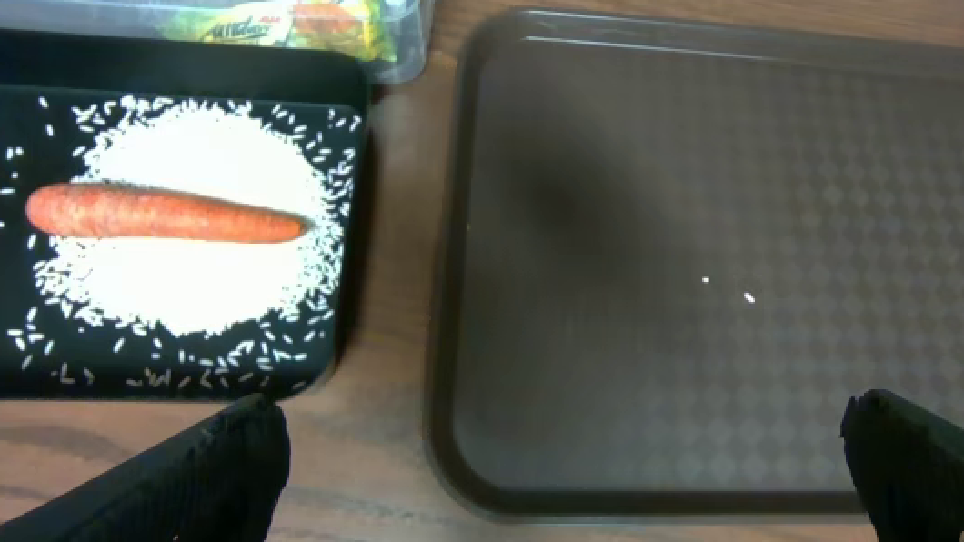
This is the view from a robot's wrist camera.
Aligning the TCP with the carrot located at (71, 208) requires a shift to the left.
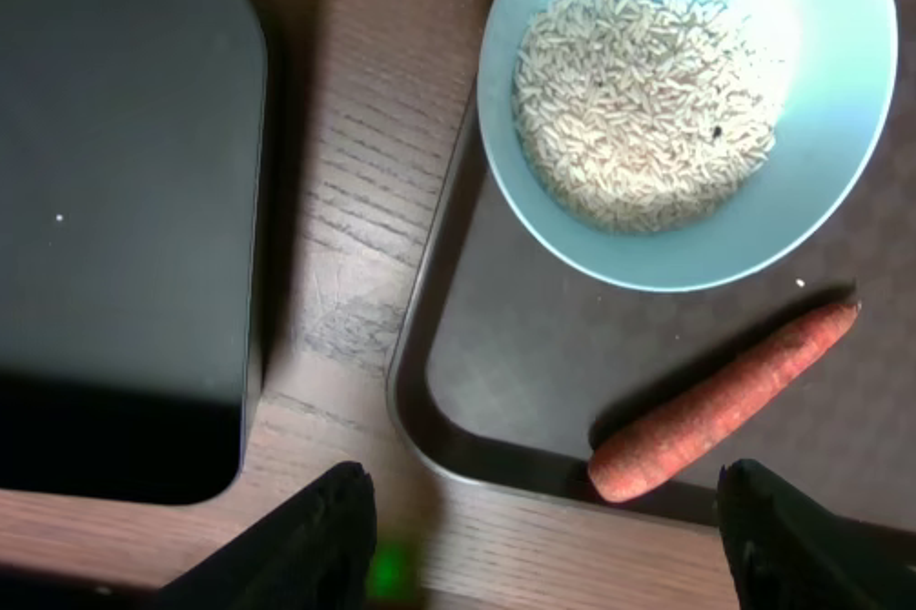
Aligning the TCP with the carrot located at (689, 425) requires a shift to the right.
